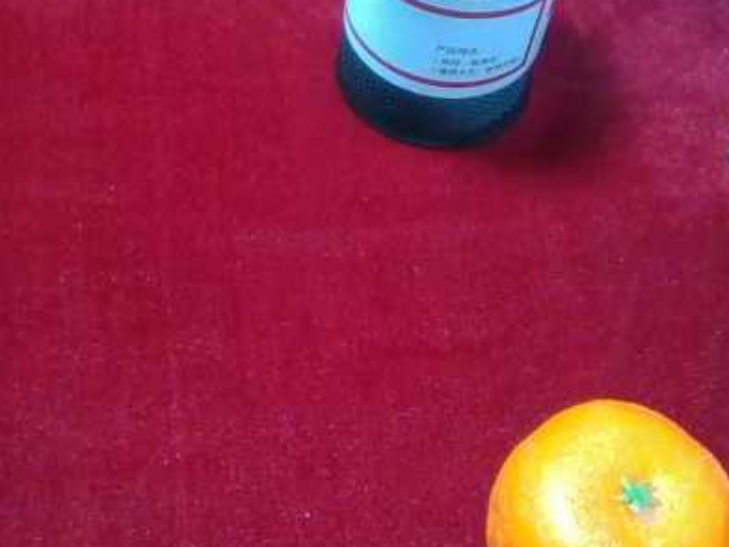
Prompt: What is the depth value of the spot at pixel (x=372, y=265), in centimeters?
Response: 41.9 cm

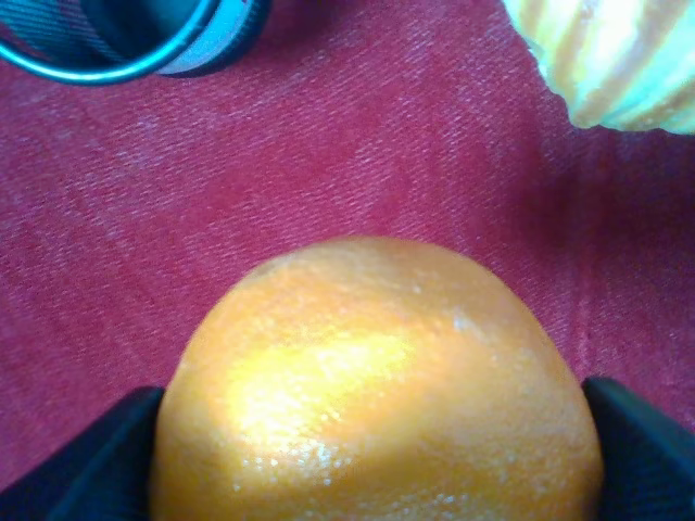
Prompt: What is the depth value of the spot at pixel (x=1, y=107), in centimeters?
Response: 29.0 cm

